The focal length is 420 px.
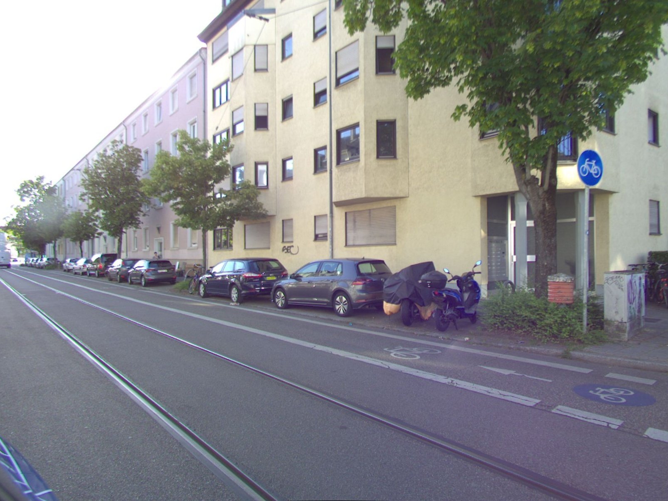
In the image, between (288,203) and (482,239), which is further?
(288,203)

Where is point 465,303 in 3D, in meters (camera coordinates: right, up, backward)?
(2.71, -1.06, -8.54)

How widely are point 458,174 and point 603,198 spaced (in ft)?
12.7

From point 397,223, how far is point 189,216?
34.9 ft

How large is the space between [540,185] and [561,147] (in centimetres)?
76

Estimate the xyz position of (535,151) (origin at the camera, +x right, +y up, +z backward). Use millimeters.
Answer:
(3300, 1565, -6745)

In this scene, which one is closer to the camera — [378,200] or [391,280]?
[391,280]

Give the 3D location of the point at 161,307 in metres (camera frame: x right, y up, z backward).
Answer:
(-5.51, -1.75, -13.38)

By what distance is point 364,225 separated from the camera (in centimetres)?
1507

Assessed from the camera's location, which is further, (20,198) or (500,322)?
(20,198)

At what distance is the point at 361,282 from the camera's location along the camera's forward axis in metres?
10.2

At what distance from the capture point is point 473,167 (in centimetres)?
1140

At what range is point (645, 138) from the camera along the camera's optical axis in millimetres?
12270

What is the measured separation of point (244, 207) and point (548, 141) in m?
13.2

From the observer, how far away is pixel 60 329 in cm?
927

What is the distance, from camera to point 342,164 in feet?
47.4

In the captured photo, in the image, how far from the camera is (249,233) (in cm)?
2147

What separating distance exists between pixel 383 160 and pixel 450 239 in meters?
3.35

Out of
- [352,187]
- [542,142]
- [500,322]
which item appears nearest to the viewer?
[542,142]

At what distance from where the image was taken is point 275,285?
1257cm

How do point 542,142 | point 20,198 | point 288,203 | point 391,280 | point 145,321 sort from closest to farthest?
1. point 542,142
2. point 391,280
3. point 145,321
4. point 288,203
5. point 20,198

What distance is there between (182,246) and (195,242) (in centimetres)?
184

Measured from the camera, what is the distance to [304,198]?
17743 millimetres
